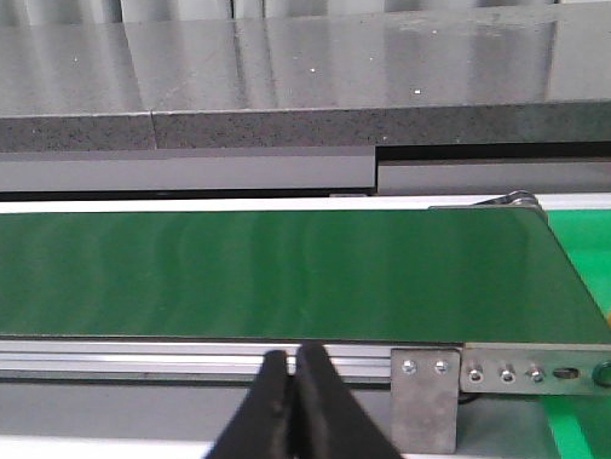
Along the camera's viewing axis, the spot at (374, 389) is 312 millimetres out.
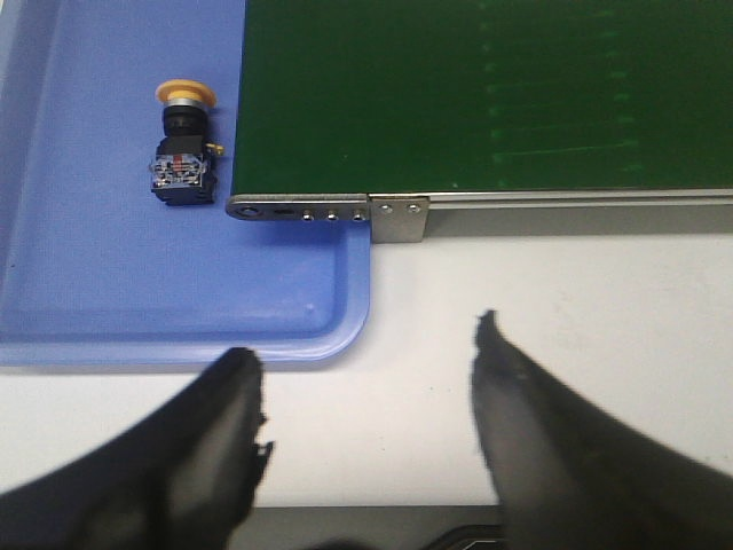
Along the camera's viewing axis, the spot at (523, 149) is 302 millimetres out.
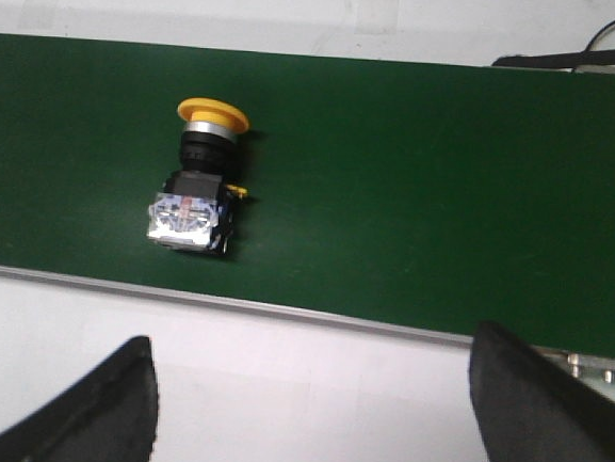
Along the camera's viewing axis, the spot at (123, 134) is 302 millimetres out.
